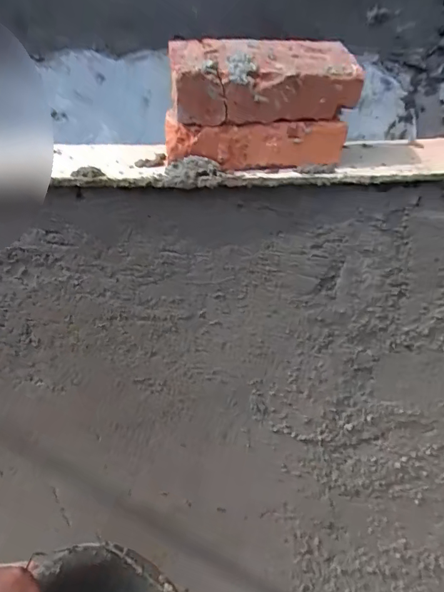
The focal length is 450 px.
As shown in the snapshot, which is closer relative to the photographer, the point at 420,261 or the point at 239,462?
the point at 420,261

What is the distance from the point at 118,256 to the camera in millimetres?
444

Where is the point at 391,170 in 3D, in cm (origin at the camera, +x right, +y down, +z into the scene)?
(15.0, -11.1, 39.9)

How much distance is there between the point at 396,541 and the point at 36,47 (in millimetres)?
980

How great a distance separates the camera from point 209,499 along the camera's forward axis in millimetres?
634

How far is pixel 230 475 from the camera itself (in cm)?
60.9

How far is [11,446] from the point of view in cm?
58.0

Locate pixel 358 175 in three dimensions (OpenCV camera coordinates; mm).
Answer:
(120, -106, 398)

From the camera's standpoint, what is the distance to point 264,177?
0.397 meters

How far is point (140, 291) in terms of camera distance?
46.4 centimetres

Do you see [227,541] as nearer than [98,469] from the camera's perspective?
No

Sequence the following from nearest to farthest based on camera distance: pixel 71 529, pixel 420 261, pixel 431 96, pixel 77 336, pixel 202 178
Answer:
pixel 202 178, pixel 420 261, pixel 77 336, pixel 71 529, pixel 431 96

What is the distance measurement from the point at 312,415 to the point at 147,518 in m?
0.299

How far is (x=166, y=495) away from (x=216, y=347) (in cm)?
26.6

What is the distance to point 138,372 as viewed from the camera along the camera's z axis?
51.5 cm

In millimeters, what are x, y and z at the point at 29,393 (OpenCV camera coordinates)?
(-228, 116, 533)

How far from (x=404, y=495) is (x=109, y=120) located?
2.617 feet

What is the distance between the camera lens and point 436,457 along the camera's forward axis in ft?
1.916

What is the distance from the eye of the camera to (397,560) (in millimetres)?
703

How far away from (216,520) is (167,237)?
0.450 metres

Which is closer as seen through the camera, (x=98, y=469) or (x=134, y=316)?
(x=134, y=316)

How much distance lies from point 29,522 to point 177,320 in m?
0.407

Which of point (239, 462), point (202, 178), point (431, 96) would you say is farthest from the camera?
point (431, 96)
